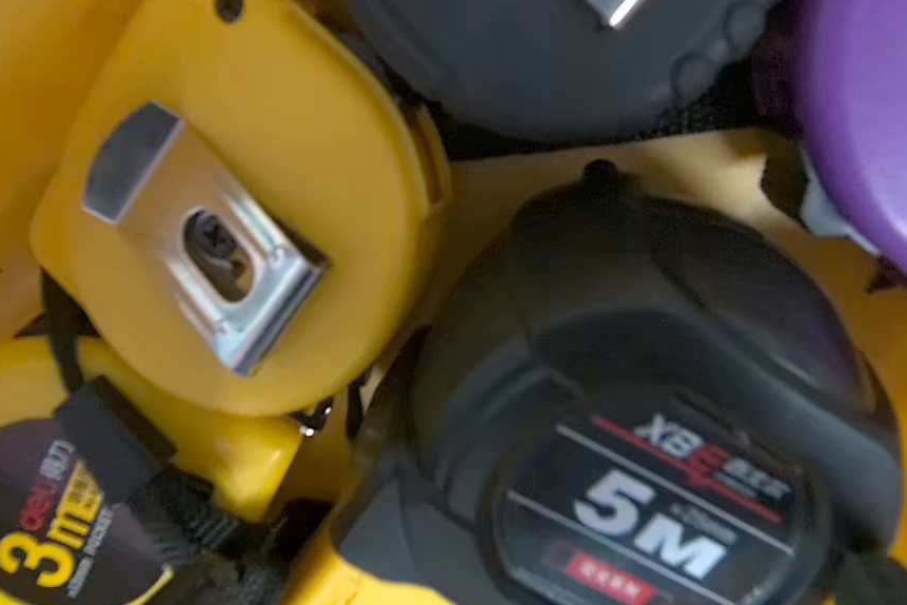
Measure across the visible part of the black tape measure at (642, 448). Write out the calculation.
Actual size ≈ 6.2 cm
Endpoints: (431, 326), (839, 563)
Size in pixels = sqrt((839 - 431)^2 + (563 - 326)^2) = 472 px
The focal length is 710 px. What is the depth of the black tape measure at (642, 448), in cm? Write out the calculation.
Depth = focal length * actual size / size in pixels = 710 * 6.2 / 472 = 9.3 cm
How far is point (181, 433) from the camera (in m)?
0.108
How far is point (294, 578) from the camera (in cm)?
11.8
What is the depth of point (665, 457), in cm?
8.9
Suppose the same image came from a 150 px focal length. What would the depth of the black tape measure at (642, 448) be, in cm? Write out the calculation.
Depth = focal length * actual size / size in pixels = 150 * 6.2 / 472 = 2.0 cm
